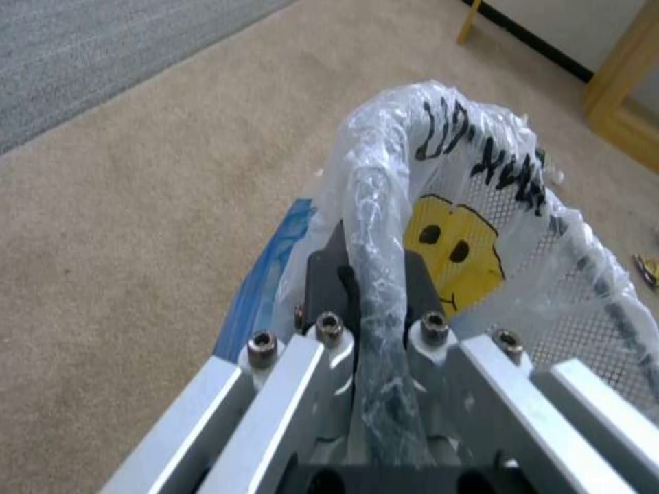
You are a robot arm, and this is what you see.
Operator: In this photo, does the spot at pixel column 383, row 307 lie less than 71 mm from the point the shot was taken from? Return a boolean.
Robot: false
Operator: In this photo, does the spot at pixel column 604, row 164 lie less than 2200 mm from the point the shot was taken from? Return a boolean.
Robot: true
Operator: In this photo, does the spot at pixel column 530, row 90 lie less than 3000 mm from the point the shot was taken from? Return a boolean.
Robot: true
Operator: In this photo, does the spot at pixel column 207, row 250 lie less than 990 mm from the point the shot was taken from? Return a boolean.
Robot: true
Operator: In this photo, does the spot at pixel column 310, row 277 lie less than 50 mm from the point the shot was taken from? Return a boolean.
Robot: false
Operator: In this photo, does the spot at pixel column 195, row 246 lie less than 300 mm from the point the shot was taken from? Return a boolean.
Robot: false
